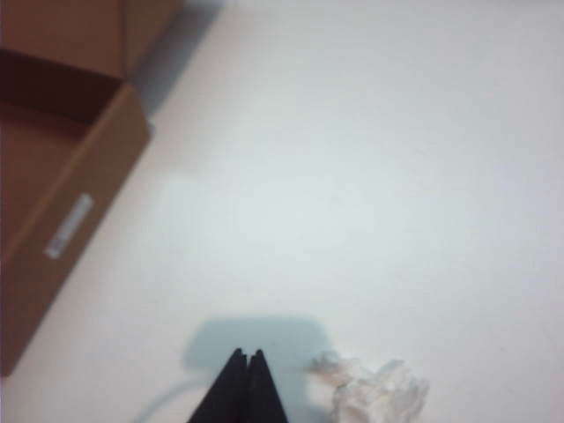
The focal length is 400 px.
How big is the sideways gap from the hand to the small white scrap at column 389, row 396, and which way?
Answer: right 7 cm
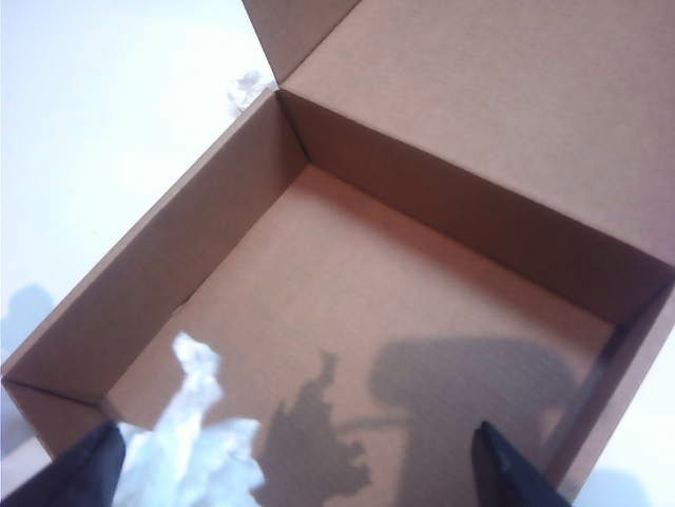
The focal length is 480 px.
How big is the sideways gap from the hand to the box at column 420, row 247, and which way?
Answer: right 5 cm
